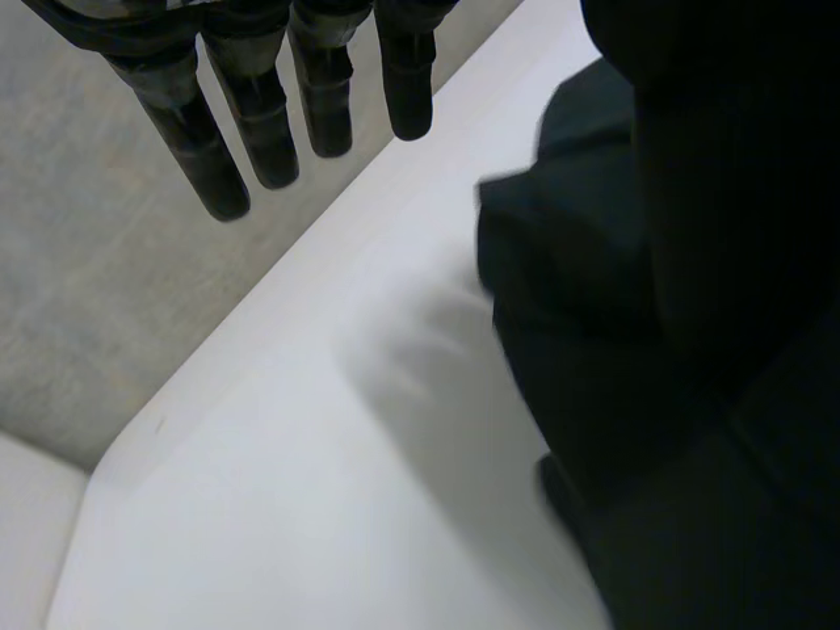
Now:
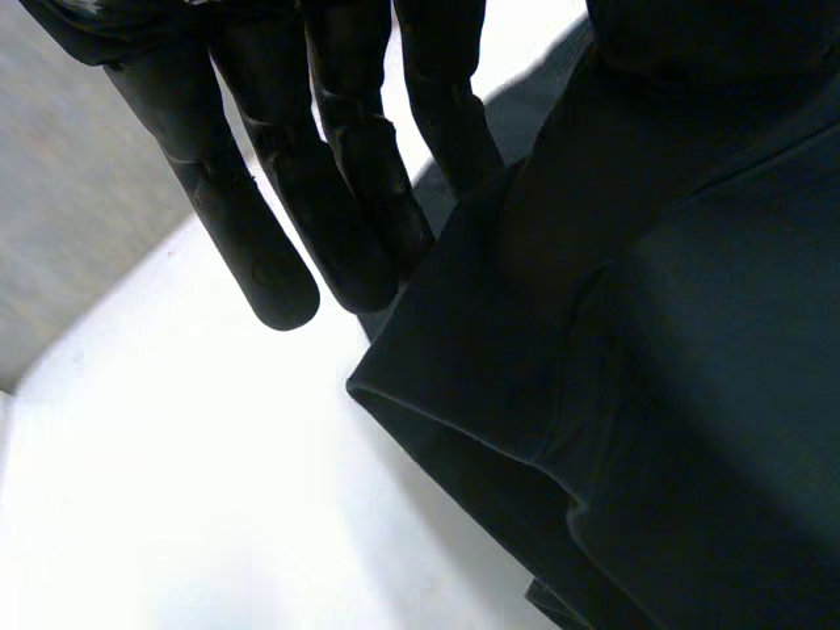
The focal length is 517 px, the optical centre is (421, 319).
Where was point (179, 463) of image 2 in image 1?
[289, 606]
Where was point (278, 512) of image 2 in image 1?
out of view
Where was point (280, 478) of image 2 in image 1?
out of view
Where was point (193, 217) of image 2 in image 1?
[296, 245]
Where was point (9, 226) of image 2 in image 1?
[89, 268]
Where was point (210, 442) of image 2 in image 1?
[344, 567]
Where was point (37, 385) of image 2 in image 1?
[116, 462]
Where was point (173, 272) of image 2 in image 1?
[274, 308]
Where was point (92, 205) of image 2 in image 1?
[180, 237]
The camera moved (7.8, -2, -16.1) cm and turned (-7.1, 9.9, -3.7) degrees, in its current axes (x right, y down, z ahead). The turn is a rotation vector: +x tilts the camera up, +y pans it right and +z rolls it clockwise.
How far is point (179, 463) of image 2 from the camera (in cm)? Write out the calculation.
Match in image 1: (289, 606)
Lens distortion: small
Corrected for the turn = (289, 606) rotated by (7.1, -9.9, 3.7) degrees = (183, 530)
Disparity in y = 530 - 463 = 67 px
Pixels from centre = 530 - 319 = 211 px
Depth = (focal length · move down - pixels from centre · move ahead) / disparity = (517 · (-2) - 211 · (-16.1)) / 67 = (-1034 - (-3397.1)) / 67 = 2363.1 / 67 = 35.3 cm
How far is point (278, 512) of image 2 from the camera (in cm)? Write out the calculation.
Match in image 1: out of view, so can't triangulate
Estimated depth ≈ 27.8 cm
